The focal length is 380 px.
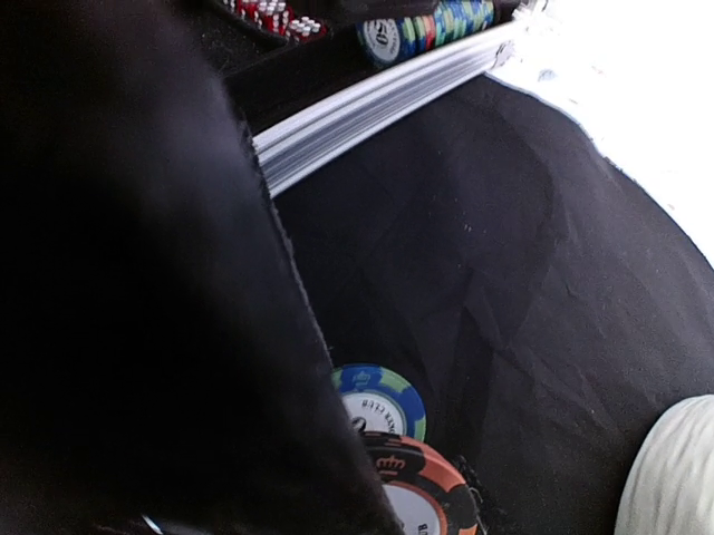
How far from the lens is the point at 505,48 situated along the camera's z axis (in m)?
0.17

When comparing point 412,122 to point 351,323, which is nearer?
point 351,323

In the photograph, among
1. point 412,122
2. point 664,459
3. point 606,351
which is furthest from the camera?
point 412,122

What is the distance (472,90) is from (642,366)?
13.8 cm

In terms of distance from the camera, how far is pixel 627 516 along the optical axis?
86 millimetres

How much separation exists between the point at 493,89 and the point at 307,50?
0.286 feet

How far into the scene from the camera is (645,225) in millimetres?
143

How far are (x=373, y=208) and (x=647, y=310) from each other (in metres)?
0.12

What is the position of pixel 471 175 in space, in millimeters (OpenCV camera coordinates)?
(42, -34, 136)

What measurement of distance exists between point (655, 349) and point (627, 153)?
10.6 cm

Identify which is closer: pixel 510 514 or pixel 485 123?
pixel 510 514

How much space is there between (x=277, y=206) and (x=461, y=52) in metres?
0.11

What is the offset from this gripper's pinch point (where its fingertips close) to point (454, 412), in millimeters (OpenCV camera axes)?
(27, -9, 10)

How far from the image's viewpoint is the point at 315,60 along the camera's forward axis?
0.14 meters

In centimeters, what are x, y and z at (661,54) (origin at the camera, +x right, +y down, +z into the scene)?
(22.2, -15.5, 18.7)

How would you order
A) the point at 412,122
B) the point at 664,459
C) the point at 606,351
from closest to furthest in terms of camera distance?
1. the point at 664,459
2. the point at 606,351
3. the point at 412,122

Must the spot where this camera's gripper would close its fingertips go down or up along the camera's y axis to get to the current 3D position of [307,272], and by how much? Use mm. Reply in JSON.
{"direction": "up", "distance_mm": 50}

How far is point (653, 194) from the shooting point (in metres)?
0.15

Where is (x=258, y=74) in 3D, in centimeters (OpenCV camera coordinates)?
(-3.9, -7.4, 13.2)

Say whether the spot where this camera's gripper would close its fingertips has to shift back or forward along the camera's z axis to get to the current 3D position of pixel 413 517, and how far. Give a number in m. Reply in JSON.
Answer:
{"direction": "back", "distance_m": 0.032}

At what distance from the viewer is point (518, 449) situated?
0.10m

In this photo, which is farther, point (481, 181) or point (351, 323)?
point (481, 181)

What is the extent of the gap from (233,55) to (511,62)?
141 millimetres

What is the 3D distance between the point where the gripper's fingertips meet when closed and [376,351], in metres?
0.03

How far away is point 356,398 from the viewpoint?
0.10 metres

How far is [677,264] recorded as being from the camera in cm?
13.8

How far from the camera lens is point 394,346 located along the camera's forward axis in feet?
0.36
